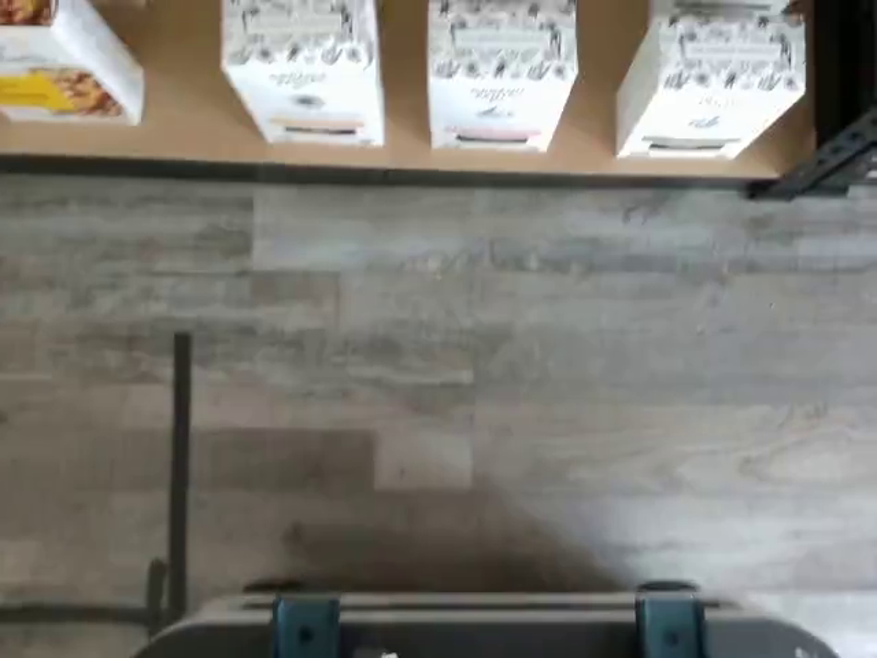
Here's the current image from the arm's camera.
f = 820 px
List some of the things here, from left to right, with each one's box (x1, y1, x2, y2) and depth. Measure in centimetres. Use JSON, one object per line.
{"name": "white yellow food box", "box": [0, 0, 145, 125], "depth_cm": 71.2}
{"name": "white yellow food box", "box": [222, 0, 385, 147], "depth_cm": 68.4}
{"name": "white patterned box", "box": [428, 0, 578, 151], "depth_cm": 67.5}
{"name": "white patterned box", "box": [617, 15, 807, 159], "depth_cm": 67.3}

